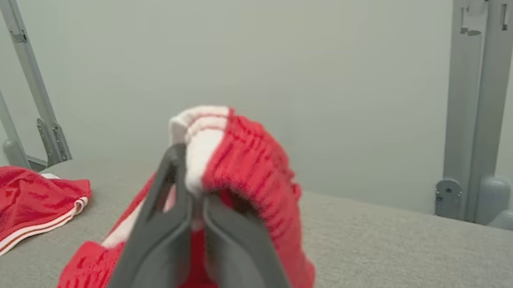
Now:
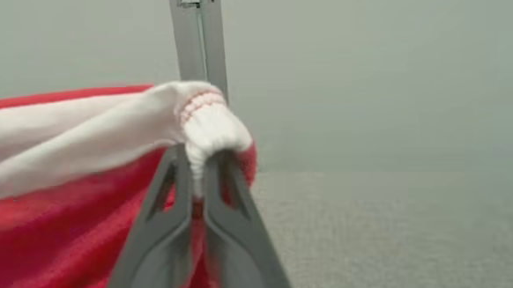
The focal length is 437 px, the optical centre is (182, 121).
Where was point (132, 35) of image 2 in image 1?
[398, 60]
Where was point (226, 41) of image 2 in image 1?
out of view
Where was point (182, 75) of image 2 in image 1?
[451, 106]
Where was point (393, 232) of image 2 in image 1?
out of view
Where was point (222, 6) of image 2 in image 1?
out of view
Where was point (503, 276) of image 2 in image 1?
out of view
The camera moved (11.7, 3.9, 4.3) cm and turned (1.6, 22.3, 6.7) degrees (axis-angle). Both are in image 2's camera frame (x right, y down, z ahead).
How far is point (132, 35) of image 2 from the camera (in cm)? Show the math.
Same point in image 1: (398, 60)
Lens distortion: small
Corrected for the turn = (398, 60) rotated by (-1.6, -22.3, -6.7) degrees = (206, 65)
Disparity in x = 206 − 132 = 74 px
Pixels from centre = 206 − 182 = 24 px
Depth = (focal length × move right − pixels from centre × move ahead) ÷ disparity = (437 × 11.7 − 24 × 4.3) ÷ 74 = (5112.9 − 103.2) ÷ 74 = 5009.7 ÷ 74 = 67.7 cm
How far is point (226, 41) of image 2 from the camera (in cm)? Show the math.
Same point in image 1: out of view, so can't triangulate
Estimated depth ≈ 65.6 cm
